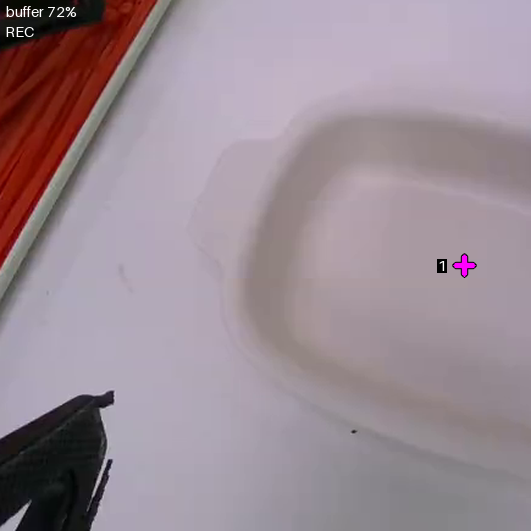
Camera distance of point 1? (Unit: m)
roughly 0.233 m
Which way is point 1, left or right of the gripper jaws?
right
